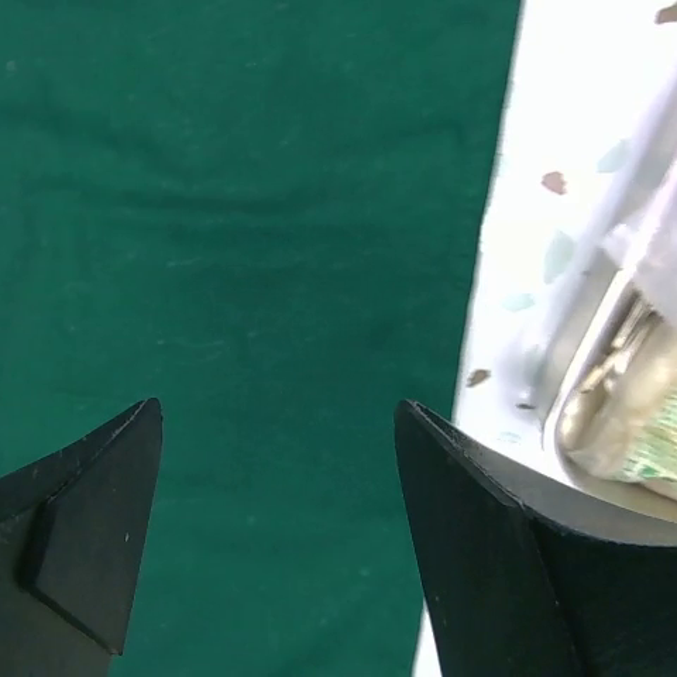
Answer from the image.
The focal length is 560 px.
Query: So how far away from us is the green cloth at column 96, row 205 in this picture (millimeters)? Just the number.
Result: 248
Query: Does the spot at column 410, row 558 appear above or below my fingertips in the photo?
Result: below
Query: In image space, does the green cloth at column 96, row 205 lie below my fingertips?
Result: no
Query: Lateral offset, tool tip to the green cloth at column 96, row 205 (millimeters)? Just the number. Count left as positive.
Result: 82
